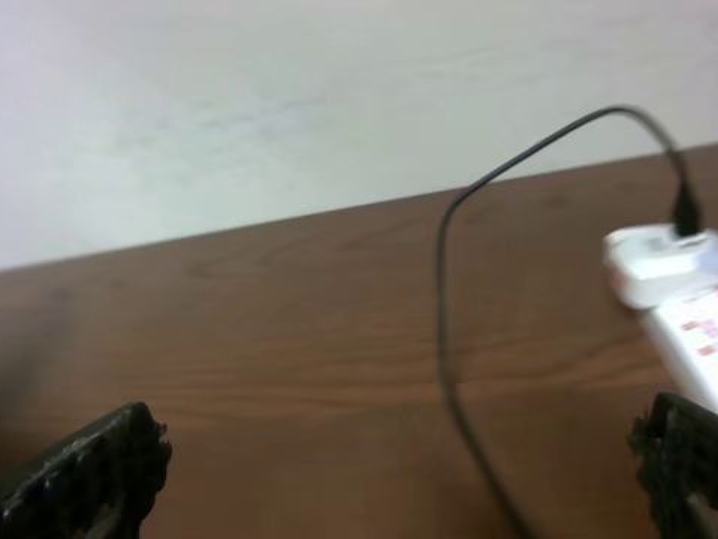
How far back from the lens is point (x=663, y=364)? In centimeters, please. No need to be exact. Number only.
29
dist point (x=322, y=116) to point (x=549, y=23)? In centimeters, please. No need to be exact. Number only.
27
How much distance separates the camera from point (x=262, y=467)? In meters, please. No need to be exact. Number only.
0.31
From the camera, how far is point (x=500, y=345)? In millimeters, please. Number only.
341
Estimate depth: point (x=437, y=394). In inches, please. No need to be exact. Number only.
13
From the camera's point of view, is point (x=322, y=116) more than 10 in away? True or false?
true
